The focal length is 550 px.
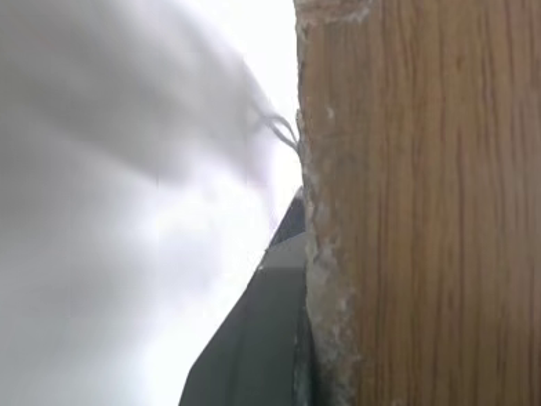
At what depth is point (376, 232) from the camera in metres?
0.061

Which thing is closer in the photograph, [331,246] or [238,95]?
[331,246]

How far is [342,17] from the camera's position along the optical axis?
6.2 centimetres

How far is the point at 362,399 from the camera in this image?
6.2 centimetres

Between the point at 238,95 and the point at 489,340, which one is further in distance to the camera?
the point at 238,95

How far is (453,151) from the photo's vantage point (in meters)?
0.060

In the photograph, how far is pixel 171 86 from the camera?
0.200 metres

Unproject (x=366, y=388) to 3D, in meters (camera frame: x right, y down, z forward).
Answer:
(0.011, 0.022, 0.062)

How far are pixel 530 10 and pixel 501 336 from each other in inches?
1.46

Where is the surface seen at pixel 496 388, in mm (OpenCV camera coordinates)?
(26, 21, 59)

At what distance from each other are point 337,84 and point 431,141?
13 millimetres

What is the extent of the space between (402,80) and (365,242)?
0.062ft

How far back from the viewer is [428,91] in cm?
6.0

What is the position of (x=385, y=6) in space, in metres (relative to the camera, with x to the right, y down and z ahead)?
(0.013, -0.022, 0.061)

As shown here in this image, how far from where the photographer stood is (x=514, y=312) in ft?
0.192

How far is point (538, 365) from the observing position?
0.058 m

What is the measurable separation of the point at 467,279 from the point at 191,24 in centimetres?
17.7

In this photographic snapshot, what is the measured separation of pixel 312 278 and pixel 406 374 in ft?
0.051

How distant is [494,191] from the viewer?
0.059m

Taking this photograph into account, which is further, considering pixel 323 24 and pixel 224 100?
pixel 224 100

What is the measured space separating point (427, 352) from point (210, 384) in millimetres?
25
